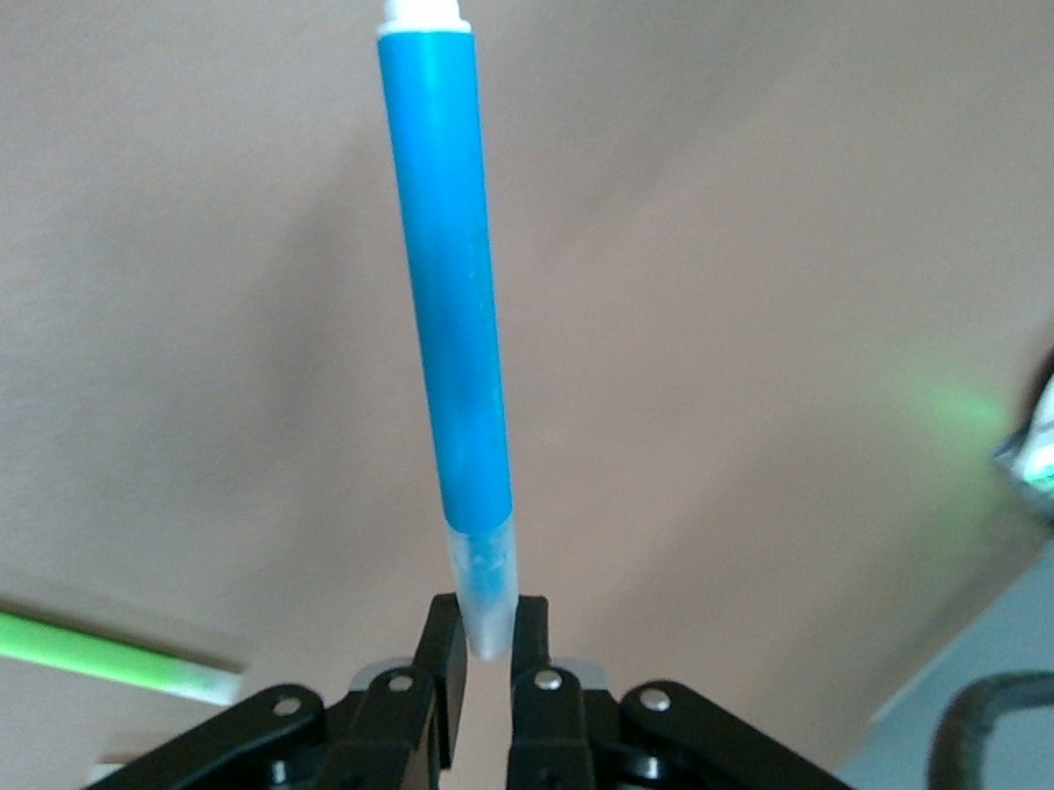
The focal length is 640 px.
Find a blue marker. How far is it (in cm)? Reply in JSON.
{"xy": [425, 45], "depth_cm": 9.1}
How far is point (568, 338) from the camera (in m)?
0.316
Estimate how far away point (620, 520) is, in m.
0.385
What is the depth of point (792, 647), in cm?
51.5
